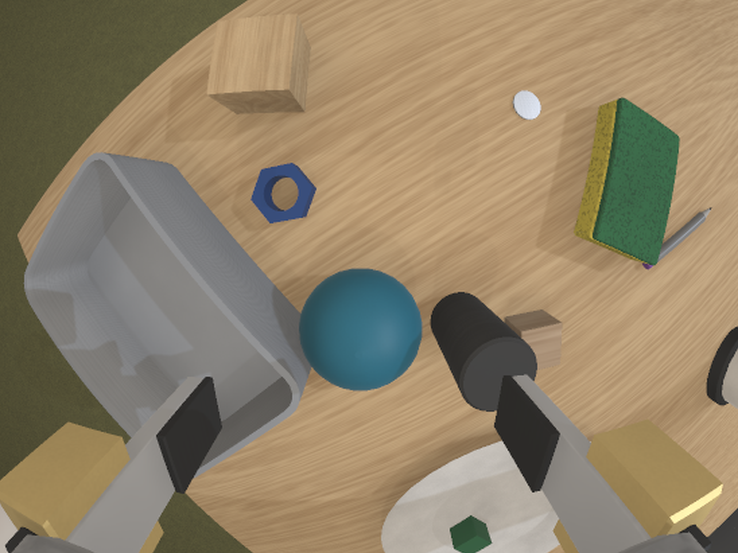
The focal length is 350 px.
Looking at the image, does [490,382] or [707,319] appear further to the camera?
[707,319]

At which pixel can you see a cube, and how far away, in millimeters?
(260, 65), 147 millimeters

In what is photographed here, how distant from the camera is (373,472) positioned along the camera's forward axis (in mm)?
248

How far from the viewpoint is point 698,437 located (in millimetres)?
257

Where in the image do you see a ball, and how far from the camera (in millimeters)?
(360, 328), 155 millimeters

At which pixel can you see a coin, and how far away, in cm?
(527, 105), 19.1 cm

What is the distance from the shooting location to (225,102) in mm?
168

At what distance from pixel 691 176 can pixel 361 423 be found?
0.34 meters

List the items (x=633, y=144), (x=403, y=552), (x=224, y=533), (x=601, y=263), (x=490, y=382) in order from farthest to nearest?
(x=224, y=533) > (x=403, y=552) > (x=601, y=263) > (x=633, y=144) > (x=490, y=382)

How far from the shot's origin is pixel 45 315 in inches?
6.15

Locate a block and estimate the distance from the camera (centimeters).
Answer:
(539,335), 19.3 centimeters

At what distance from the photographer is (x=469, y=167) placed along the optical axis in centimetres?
20.2

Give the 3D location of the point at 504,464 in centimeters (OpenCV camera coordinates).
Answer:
(11.1, 15.2, 23.9)

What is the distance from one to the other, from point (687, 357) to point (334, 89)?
15.17 inches

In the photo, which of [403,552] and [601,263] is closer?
[601,263]

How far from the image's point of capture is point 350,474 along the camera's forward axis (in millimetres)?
249

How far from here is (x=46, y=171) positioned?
966 millimetres

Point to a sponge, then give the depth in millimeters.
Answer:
(629, 182), 174 millimeters

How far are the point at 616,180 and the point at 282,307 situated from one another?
0.22 m

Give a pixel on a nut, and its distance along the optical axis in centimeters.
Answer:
[268, 185], 19.3 centimeters

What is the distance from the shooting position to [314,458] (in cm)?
24.5

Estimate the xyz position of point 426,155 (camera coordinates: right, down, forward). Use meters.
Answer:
(0.035, -0.073, 0.201)

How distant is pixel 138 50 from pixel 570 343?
1.48m
